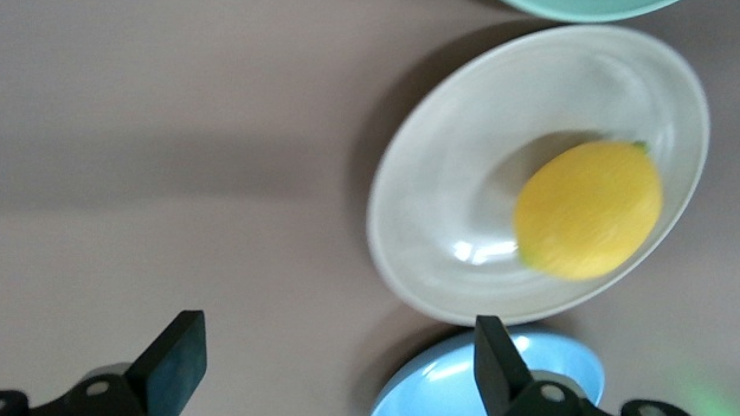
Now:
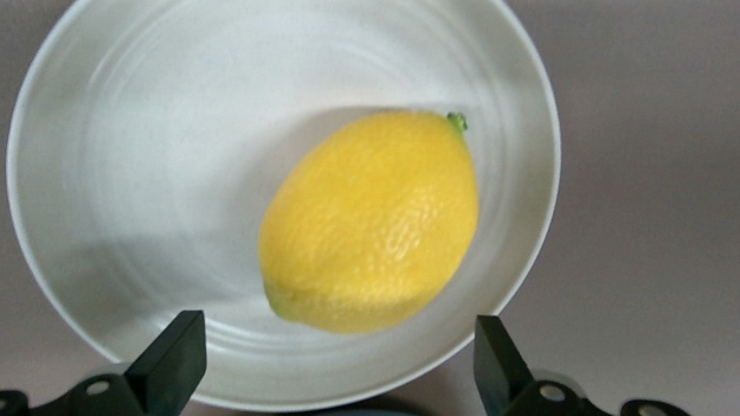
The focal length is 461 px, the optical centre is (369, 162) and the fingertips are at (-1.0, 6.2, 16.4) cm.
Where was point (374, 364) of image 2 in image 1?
[543, 296]
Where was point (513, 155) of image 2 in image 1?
[666, 164]
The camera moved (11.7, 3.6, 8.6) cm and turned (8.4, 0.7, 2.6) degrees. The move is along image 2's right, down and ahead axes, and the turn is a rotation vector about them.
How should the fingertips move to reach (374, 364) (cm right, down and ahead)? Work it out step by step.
In image 1: (543, 296)
Lens distortion: small
Corrected for the turn = (543, 296) rotated by (-8.4, -0.7, -2.6) degrees = (554, 364)
Shift in x = 554 − 374 = 180 px
Pixels from centre = 554 − 369 = 185 px
Depth = (focal length × move right − pixels from centre × move ahead) / shift = (461 × 11.7 − 185 × 8.6) / 180 = (5393.7 − 1591) / 180 = 3802.7 / 180 = 21.1 cm
Right of the camera = (x − centre x) × depth / focal length = (374 − 369) × 21.1 / 461 = 0.2 cm
Down from the camera = (y − centre y) × depth / focal length = (364 − 162) × 21.1 / 461 = 9.2 cm
Offset = (right, down, depth) − fingertips = (0.2, 9.2, 21.1) − (-1.0, 6.2, 16.4) = (1.2, 3.0, 4.7) cm
Between the fingers? no
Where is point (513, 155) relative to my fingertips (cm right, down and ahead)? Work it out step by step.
In image 1: (666, 164)
Lens distortion: small
Corrected for the turn = (666, 164) rotated by (-8.4, -0.7, -2.6) degrees = (662, 218)
Shift in x = 662 − 513 = 149 px
Pixels from centre = 662 − 369 = 293 px
Depth = (focal length × move right − pixels from centre × move ahead) / shift = (461 × 11.7 − 293 × 8.6) / 149 = (5393.7 − 2519.8) / 149 = 2873.9 / 149 = 19.3 cm
Right of the camera = (x − centre x) × depth / focal length = (513 − 369) × 19.3 / 461 = 6.0 cm
Down from the camera = (y − centre y) × depth / focal length = (155 − 162) × 19.3 / 461 = -0.3 cm
Offset = (right, down, depth) − fingertips = (6.0, -0.3, 19.3) − (-1.0, 6.2, 16.4) = (7.0, -6.5, 2.9) cm
Between the fingers? no
